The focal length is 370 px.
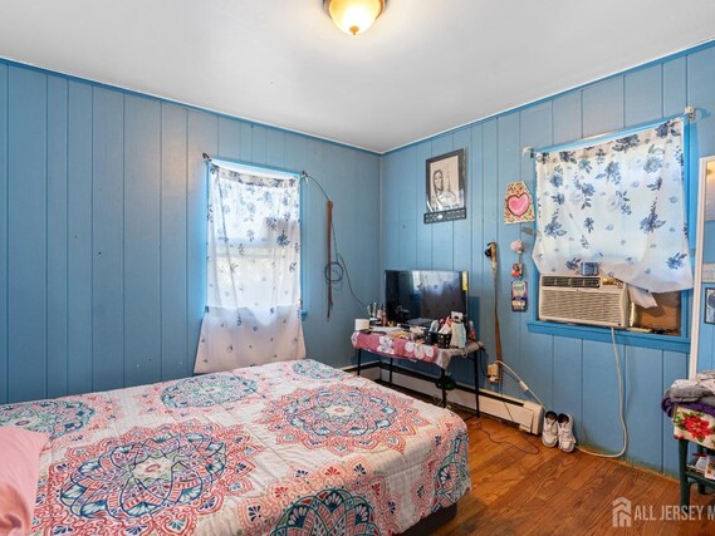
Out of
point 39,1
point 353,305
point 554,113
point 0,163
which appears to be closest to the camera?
point 39,1

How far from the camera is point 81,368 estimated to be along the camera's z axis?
2.45 m

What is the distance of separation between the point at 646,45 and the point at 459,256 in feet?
6.04

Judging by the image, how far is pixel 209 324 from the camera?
295 cm

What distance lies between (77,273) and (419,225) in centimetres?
288

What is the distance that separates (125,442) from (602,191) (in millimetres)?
3067

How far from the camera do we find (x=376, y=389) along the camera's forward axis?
223 cm

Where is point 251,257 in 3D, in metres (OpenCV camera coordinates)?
(-0.92, -0.09, 3.17)

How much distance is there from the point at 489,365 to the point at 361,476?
6.70 ft

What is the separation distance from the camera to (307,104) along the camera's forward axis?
2894mm

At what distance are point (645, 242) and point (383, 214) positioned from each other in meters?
2.39

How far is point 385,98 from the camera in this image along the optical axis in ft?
9.20

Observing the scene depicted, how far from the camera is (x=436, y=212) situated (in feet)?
11.8

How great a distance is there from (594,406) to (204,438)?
8.20 feet

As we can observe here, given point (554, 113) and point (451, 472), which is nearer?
point (451, 472)

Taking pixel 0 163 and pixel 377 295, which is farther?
pixel 377 295

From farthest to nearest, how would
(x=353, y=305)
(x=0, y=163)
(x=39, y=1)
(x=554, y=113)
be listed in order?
(x=353, y=305), (x=554, y=113), (x=0, y=163), (x=39, y=1)

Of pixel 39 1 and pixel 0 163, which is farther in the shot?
pixel 0 163

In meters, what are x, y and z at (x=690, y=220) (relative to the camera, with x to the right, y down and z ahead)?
(1.90, -0.27, 2.20)

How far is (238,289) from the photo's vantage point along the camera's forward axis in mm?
3098

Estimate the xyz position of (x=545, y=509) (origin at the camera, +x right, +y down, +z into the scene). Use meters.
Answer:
(0.99, 1.27, 1.99)

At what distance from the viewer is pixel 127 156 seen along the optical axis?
2.61 m

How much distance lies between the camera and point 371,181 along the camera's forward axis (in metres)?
4.11
